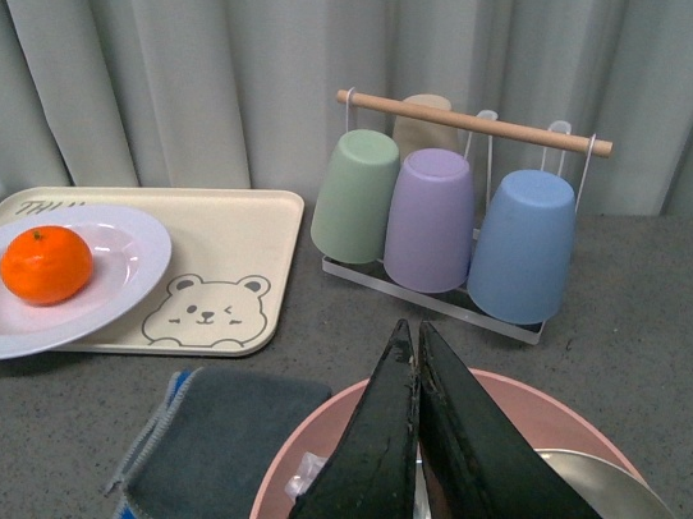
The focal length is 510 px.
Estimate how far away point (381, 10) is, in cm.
54.4
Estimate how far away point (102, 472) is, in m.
0.357
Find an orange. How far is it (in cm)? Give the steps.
Location: (46, 263)
Endpoints: (18, 236), (75, 293)
Apparent size = sqrt((75 - 18)^2 + (293 - 236)^2) = 81 px
Physical size ≈ 7.4 cm
Distance from the camera = focal length * physical size / apparent size = 510 * 7.4 / 81 = 46.6 cm
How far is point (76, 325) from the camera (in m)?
0.431
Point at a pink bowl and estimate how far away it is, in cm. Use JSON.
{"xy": [546, 422], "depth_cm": 28.9}
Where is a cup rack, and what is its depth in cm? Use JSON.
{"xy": [455, 304], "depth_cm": 48.4}
